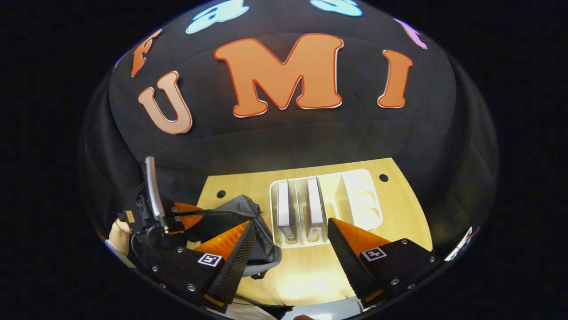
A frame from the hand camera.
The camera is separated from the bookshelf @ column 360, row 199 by 0.396 m.
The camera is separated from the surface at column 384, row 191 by 0.532 m.
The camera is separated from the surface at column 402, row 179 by 0.545 m.
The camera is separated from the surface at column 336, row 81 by 0.329 m.
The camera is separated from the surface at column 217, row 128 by 0.466 m.
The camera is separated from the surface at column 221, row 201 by 0.640 m.
